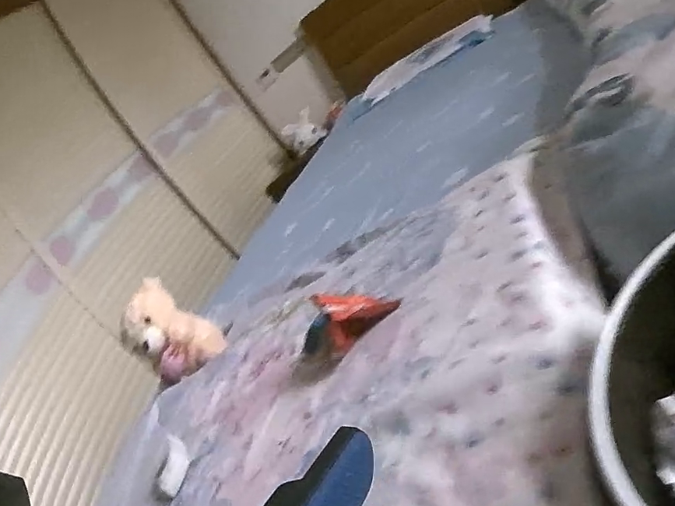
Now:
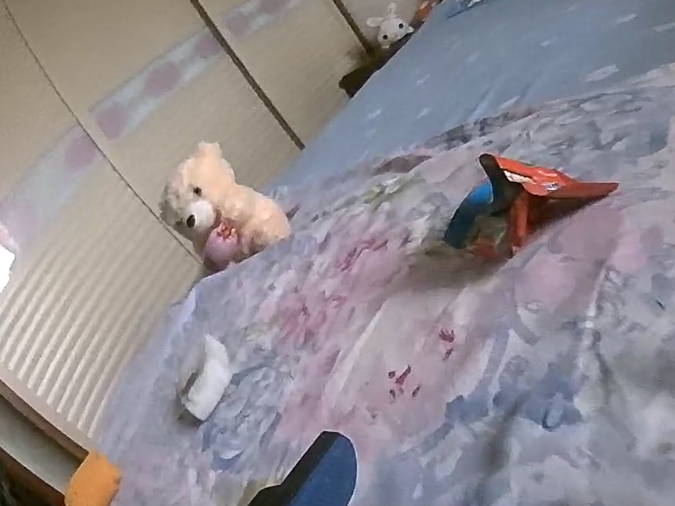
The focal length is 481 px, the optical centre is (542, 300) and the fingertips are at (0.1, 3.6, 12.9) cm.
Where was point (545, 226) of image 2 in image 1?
[363, 334]
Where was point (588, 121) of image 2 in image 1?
[400, 247]
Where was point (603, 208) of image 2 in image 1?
[394, 317]
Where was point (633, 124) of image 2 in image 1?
[425, 245]
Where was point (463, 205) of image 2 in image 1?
[311, 327]
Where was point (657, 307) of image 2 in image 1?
[405, 381]
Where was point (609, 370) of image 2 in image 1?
[375, 424]
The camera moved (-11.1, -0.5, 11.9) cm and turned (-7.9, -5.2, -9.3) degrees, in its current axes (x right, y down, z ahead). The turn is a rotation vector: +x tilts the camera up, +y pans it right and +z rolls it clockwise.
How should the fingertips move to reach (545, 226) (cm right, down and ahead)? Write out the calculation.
In image 1: (363, 334)
Lens distortion: too large to triangulate
Depth by eye ≈ 26.1 cm
Right of the camera = (x − centre x) × depth ÷ focal length = (545 − 542) × 26.1 ÷ 481 = 0.2 cm
Down from the camera = (y − centre y) × depth ÷ focal length = (226 − 300) × 26.1 ÷ 481 = -4.0 cm
Offset = (right, down, depth) − fingertips = (0.2, -4.0, 26.1) − (0.1, 3.6, 12.9) = (0.1, -7.6, 13.2) cm
Between the fingers? no
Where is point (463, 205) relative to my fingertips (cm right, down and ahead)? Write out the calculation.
In image 1: (311, 327)
Lens distortion: too large to triangulate
Depth by eye ≈ 26.0 cm
Right of the camera ≈ -4.4 cm
Down from the camera ≈ -5.3 cm
Offset = (right, down, depth) − fingertips = (-4.4, -5.3, 26.0) − (0.1, 3.6, 12.9) = (-4.5, -8.9, 13.1) cm
Between the fingers? no
